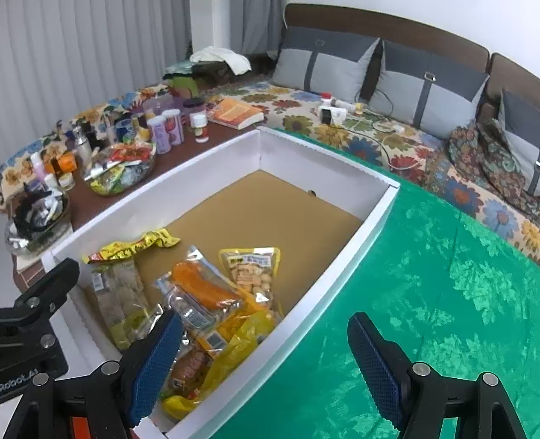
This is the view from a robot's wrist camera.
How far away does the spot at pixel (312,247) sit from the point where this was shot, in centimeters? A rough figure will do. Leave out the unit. 42
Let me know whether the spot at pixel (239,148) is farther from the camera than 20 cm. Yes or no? Yes.
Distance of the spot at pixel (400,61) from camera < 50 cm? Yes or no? No.
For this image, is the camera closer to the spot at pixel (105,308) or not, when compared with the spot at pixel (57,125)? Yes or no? Yes.
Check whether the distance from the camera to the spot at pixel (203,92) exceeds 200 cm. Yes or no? No.
